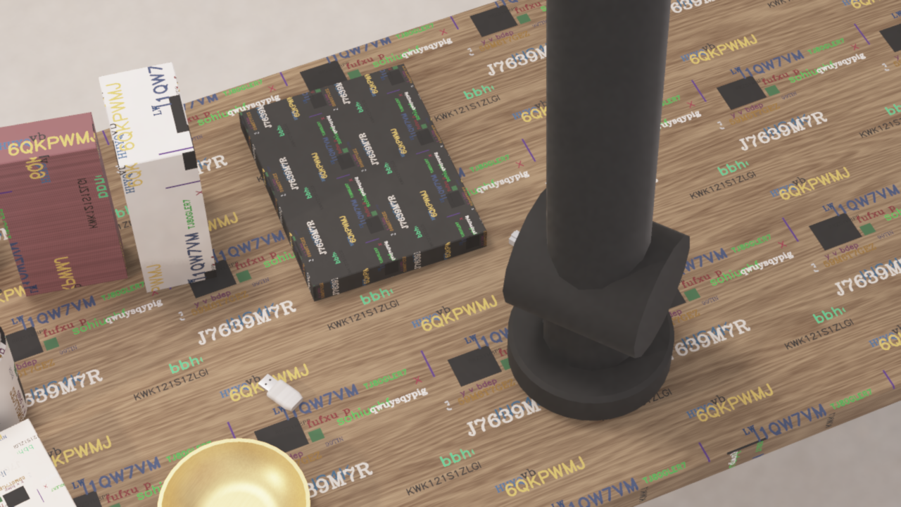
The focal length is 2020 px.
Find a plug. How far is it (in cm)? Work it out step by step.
Pixel: (281, 393)
Opposite edges: (262, 379), (298, 405)
Apparent size = √((298 − 262)² + (405 − 379)²) = 44 px
True size ≈ 3.8 cm
Distance from the camera = focal length × true size / apparent size = 2020 × 3.8 / 44 = 174.5 cm
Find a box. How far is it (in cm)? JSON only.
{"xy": [58, 205], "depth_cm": 162.4}
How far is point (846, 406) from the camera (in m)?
1.648
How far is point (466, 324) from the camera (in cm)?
169.5
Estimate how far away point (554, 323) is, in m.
1.601
